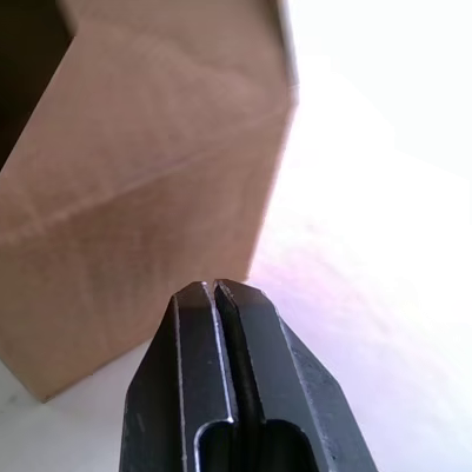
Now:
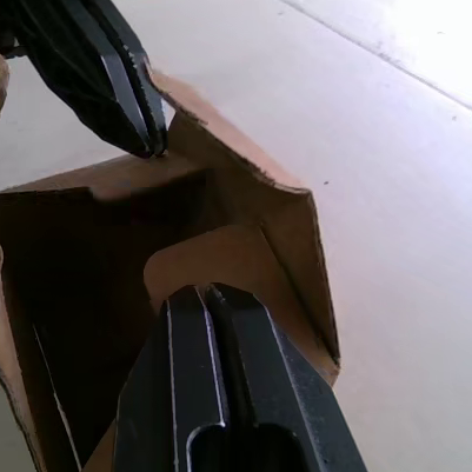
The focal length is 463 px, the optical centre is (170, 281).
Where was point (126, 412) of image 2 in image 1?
on the gripper
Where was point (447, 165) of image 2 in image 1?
out of view
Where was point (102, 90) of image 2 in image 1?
out of view
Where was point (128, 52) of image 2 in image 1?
out of view
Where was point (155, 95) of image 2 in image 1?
out of view
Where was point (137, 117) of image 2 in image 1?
out of view
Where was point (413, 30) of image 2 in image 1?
out of view
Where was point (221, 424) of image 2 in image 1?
on the gripper
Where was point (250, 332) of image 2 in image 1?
on the gripper
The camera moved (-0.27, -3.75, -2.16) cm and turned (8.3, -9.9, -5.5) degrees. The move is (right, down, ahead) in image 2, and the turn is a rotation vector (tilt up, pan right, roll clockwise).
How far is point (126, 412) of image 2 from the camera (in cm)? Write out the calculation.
Same point in image 1: it moves with the camera, so can't triangulate
Depth by eye ≈ 6.2 cm
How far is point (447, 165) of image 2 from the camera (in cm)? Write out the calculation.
Same point in image 1: out of view, so can't triangulate
Depth by eye ≈ 21.8 cm
